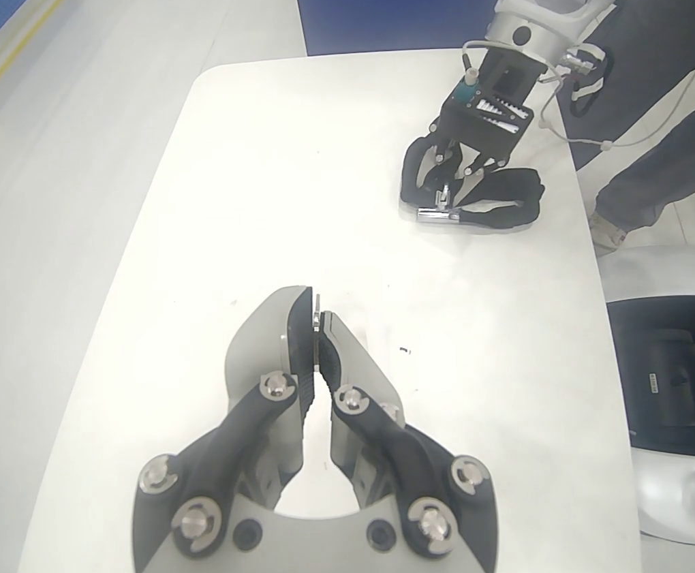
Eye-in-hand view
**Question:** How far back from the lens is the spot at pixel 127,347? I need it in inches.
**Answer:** 14.6 inches

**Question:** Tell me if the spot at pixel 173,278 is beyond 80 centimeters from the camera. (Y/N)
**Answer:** N

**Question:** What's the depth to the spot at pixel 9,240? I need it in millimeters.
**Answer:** 1362 millimeters

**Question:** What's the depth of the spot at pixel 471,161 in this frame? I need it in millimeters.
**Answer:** 414 millimeters

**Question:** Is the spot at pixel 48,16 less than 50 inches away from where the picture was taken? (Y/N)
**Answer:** N

